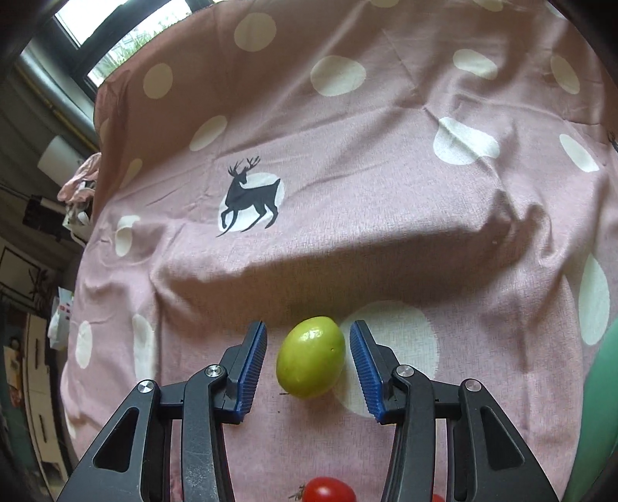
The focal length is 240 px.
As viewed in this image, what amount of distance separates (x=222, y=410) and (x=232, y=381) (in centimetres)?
1.2

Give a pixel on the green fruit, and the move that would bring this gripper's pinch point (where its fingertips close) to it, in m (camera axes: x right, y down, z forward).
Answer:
(310, 356), offset (0.000, 0.007, -0.022)

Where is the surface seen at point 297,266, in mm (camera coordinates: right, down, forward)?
(-6, 1, 131)

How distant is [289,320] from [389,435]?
0.095 m

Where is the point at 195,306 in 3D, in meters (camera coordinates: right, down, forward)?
(-0.079, 0.029, 0.153)

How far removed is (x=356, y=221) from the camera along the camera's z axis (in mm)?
131

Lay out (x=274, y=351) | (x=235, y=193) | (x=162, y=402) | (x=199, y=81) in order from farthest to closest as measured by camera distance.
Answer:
(x=199, y=81) → (x=235, y=193) → (x=274, y=351) → (x=162, y=402)

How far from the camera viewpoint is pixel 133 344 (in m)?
0.168

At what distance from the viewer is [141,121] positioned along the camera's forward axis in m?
0.290

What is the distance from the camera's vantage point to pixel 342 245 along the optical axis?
0.123 m

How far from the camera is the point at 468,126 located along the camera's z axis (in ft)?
0.478

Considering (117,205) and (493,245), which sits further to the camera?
(117,205)

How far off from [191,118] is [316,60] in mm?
210

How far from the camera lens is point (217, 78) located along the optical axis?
0.842 feet

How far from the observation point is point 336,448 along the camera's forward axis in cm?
10.8

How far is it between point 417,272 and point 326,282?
0.052 meters

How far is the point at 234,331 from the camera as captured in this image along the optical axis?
0.155 meters

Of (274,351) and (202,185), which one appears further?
(202,185)
